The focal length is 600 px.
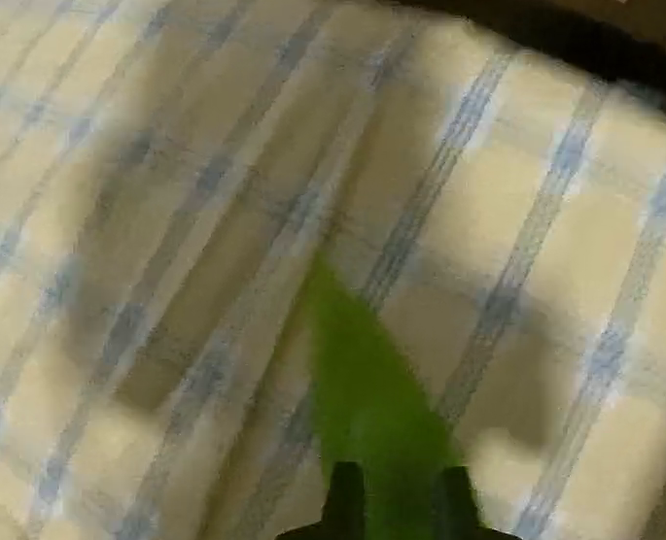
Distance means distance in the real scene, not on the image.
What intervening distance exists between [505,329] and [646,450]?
4.6cm

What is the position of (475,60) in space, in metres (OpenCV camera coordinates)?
(0.042, -0.065, 0.172)

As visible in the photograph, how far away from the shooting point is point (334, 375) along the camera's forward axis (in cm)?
14.1

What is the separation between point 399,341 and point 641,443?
65 mm

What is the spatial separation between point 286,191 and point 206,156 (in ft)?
0.092

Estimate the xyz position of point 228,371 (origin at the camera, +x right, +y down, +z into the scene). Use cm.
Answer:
(-2.6, 2.5, 14.7)

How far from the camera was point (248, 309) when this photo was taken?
153mm

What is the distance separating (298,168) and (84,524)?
0.113 m

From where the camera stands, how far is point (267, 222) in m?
0.161

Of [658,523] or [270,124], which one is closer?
[658,523]

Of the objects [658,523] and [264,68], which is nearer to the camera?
[658,523]

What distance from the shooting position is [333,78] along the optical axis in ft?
0.578

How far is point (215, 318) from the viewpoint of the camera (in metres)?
0.153

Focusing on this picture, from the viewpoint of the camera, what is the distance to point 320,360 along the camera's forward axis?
0.475 ft

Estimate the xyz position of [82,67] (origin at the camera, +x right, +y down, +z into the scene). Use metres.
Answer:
(-0.090, -0.073, 0.193)

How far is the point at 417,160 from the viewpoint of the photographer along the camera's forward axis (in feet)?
0.529

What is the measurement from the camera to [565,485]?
125 mm

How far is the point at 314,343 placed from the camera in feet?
0.485

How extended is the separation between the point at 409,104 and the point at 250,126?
0.154ft

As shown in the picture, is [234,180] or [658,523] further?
[234,180]

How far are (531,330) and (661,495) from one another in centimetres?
5.3
